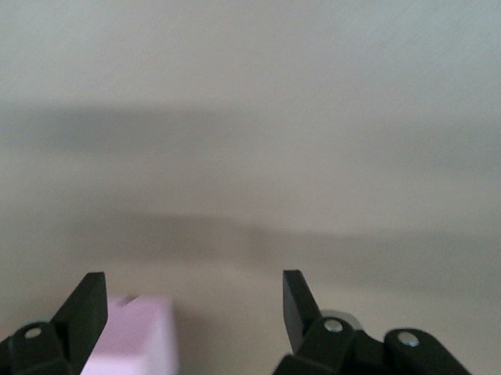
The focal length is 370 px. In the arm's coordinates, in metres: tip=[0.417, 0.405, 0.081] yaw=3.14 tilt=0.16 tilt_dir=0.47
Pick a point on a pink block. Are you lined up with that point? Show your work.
Pink block: at (137, 343)
Going straight down, the gripper lands at: (220, 211)
Offset right in the image ≈ -0.045 m
Offset up in the image ≈ -0.068 m
Image right, in the arm's axes = (cos(yaw), sin(yaw)) = (cos(3.14), sin(3.14)) = (-1.000, 0.002)
Image up, in the arm's axes = (-sin(yaw), cos(yaw)) = (-0.002, -1.000)
Move = offset right × image right + offset up × image up = -0.045 × (-1.000, 0.002) + (-0.068) × (-0.002, -1.000) = (0.045, 0.068) m
New position = tip + move = (0.417, 0.405) + (0.045, 0.068) = (0.462, 0.473) m
Distance to move = √(0.045² + 0.068²) = 0.082 m
Lined up (within 0.02 m)? 0.082 ≥ 0.02, so no
